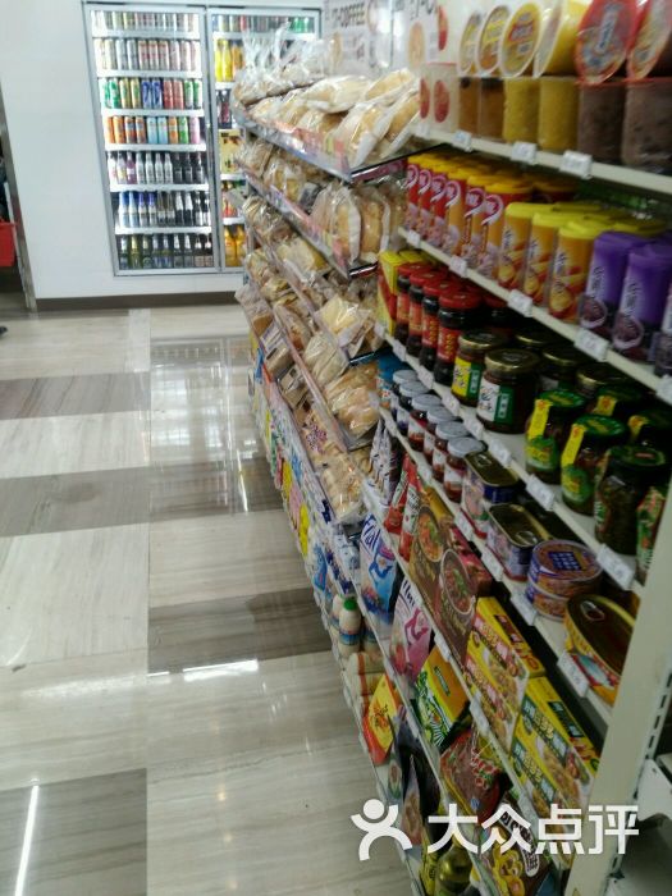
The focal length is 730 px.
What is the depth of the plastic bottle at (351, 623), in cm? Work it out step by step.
Opposite edges: (348, 597), (348, 656)
True size ~ 16.2 cm
Apparent size = 656 - 597 = 59 px
Distance = focal length * true size / apparent size = 730 * 16.2 / 59 = 200.4 cm
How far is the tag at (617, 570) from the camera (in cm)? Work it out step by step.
Opposite edges: (598, 548), (633, 582)
True size ~ 5.2 cm
Apparent size = sqrt((633 - 598)**2 + (582 - 548)**2) = 49 px
Distance = focal length * true size / apparent size = 730 * 5.2 / 49 = 77.5 cm
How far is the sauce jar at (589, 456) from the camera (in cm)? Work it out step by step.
Opposite edges: (608, 416), (567, 506)
True size ~ 10.8 cm
Apparent size = sqrt((608 - 567)**2 + (506 - 416)**2) = 99 px
Distance = focal length * true size / apparent size = 730 * 10.8 / 99 = 79.6 cm
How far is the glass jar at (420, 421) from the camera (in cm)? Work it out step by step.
Opposite edges: (433, 393), (411, 446)
True size ~ 12.6 cm
Apparent size = sqrt((433 - 411)**2 + (446 - 393)**2) = 57 px
Distance = focal length * true size / apparent size = 730 * 12.6 / 57 = 161.4 cm
